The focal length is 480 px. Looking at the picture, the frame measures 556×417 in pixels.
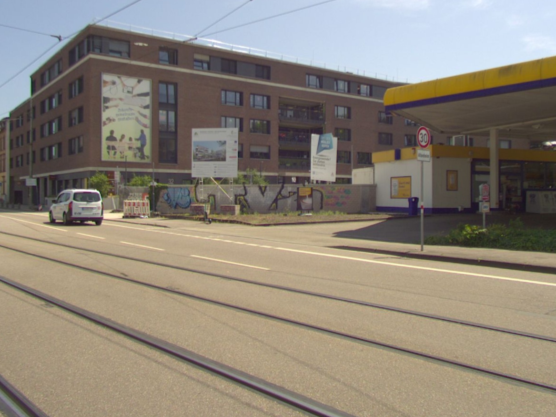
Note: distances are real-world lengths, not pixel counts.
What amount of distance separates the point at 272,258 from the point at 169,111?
4334 centimetres

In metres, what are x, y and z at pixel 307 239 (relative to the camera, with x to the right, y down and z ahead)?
(1.02, 1.07, 16.89)

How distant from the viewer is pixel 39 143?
195 feet

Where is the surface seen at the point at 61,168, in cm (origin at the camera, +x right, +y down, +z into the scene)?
(-2411, -431, 5174)

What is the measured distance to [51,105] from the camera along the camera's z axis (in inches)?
2224

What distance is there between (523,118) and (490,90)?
7.62 metres

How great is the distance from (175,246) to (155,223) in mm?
11553

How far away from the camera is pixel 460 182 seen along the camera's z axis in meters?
25.5

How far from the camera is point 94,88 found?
146ft

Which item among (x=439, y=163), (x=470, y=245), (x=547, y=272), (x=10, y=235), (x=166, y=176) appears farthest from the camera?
(x=166, y=176)

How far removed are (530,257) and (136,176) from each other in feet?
133

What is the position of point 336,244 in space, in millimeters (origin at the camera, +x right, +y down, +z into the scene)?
(1783, 1086, 14799)

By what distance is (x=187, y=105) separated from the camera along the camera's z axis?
5001cm

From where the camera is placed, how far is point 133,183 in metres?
45.2

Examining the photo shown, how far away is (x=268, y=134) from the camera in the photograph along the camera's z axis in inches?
2227

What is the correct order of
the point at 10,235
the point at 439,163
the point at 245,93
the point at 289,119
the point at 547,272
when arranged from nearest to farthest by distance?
the point at 547,272, the point at 10,235, the point at 439,163, the point at 245,93, the point at 289,119

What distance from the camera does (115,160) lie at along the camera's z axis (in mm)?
45804

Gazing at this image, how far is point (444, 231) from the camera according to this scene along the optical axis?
1854 centimetres

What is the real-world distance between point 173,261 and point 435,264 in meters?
5.93

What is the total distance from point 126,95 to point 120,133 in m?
3.86

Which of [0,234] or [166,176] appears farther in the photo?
[166,176]

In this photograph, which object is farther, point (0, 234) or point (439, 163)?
point (439, 163)

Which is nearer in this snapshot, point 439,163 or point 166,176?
point 439,163
